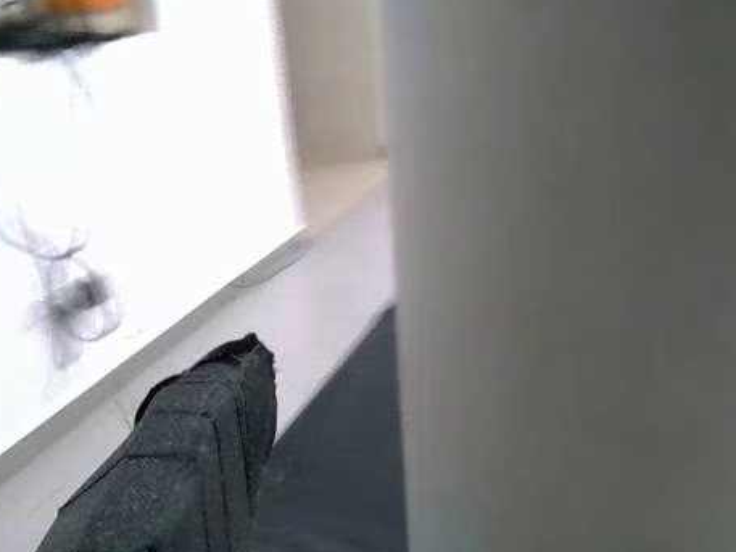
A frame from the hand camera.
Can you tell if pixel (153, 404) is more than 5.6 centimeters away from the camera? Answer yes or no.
Yes.
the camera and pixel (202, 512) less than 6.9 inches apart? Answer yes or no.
Yes.
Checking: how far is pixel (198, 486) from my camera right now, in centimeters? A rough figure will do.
It's about 7 centimeters away.
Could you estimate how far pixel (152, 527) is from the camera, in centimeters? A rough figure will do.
Pixel (152, 527) sits about 6 centimeters away.
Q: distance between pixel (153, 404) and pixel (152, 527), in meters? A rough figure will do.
Around 0.02 meters.
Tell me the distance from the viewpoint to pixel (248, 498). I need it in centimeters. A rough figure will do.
The camera is 9 centimeters from pixel (248, 498).
